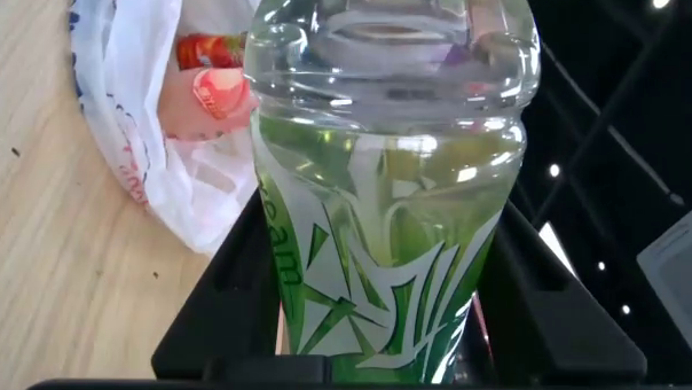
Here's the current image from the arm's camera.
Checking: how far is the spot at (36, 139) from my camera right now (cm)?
20.0 cm

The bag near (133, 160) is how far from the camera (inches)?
9.5 in

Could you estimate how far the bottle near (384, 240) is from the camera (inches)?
3.1 in

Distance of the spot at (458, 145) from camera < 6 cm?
no

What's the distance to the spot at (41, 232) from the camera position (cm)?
19.5 cm

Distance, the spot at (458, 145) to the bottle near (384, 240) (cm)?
2.4 cm

